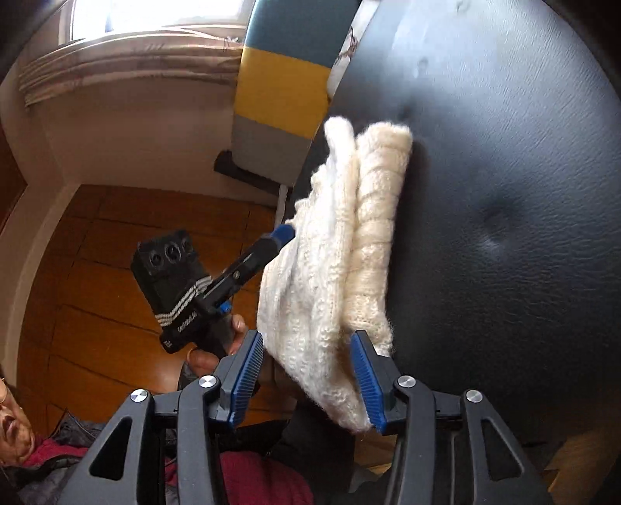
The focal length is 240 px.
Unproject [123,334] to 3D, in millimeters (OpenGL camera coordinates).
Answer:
(-1129, -397, -1112)

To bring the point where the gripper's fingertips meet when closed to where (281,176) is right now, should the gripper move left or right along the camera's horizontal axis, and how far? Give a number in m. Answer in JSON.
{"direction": "left", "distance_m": 0.143}

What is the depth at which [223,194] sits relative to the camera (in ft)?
5.725

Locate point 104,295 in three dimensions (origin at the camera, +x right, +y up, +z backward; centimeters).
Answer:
(-132.7, -16.8, -114.9)

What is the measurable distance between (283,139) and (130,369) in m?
1.563

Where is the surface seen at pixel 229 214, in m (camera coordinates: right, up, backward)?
(-0.586, 0.428, -1.737)

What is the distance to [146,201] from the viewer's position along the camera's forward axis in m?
1.541

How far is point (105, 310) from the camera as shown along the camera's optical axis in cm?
111.6

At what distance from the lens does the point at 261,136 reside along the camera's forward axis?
1.075m

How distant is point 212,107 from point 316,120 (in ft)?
2.294

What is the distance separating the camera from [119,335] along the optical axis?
3.609 feet

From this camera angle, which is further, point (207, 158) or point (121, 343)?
point (207, 158)

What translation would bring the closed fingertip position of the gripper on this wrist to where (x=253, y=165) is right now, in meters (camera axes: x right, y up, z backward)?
(-0.310, 0.649, -1.150)

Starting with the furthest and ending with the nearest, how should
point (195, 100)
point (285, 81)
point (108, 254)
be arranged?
point (108, 254), point (195, 100), point (285, 81)

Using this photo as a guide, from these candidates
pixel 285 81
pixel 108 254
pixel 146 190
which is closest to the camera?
pixel 285 81

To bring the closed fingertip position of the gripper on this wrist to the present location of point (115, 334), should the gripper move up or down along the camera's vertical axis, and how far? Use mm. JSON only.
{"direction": "down", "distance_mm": 362}

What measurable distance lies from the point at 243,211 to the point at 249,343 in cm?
182.8

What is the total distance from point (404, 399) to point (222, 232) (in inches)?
68.36

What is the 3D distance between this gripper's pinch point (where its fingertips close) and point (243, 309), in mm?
1379

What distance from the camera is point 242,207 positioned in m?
1.814

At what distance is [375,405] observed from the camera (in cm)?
7.0

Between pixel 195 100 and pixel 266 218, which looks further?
pixel 266 218

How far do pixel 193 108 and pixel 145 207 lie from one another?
0.865 m

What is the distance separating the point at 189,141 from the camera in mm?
1294

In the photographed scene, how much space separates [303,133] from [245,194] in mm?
900

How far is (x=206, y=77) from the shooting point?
850mm

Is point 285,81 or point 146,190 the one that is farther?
point 146,190
